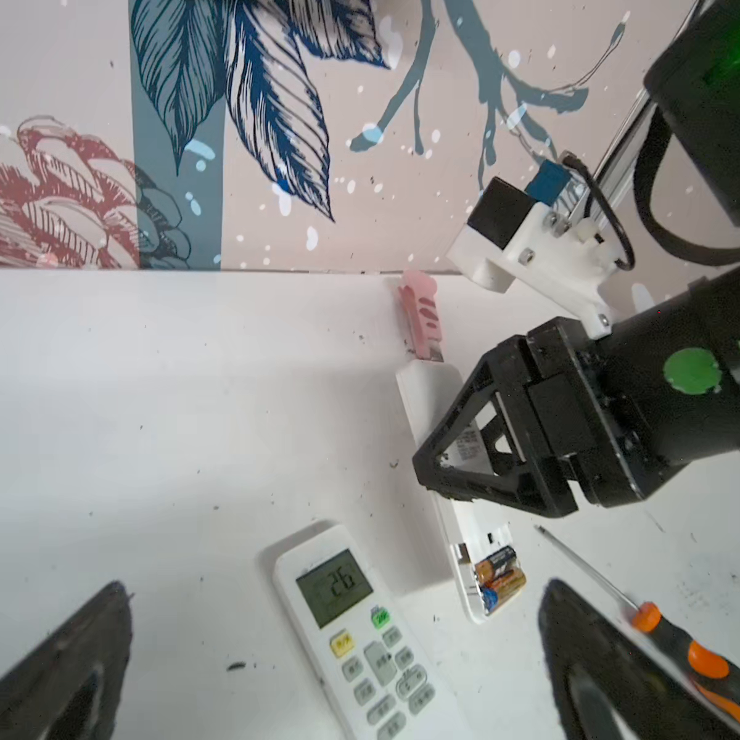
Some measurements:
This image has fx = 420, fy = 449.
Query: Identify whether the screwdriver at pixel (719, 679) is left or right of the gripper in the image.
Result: right
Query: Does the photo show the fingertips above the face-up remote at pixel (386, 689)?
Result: yes
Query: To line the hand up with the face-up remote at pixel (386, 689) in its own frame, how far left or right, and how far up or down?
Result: right 28mm; down 140mm
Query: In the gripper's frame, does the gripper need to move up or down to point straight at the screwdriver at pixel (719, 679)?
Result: down
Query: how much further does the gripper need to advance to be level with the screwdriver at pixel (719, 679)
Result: 78mm
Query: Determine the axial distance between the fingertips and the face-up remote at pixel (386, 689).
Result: 54mm
